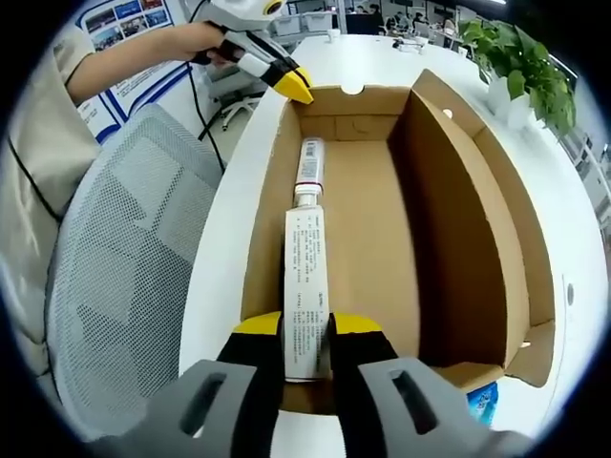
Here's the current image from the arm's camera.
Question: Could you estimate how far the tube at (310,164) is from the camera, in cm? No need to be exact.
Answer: The tube at (310,164) is at a depth of 22 centimetres.

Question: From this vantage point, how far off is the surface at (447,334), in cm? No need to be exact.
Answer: The camera sees the surface at (447,334) at a depth of 12 centimetres.

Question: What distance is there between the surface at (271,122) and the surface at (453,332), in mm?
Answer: A straight line from the surface at (271,122) to the surface at (453,332) would be 392 millimetres long.

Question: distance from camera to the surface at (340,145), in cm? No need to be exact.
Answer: The range from the camera to the surface at (340,145) is 26 centimetres.

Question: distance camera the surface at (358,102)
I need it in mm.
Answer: From the lens, the surface at (358,102) is about 211 millimetres away.

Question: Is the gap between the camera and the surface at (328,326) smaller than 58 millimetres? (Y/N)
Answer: N

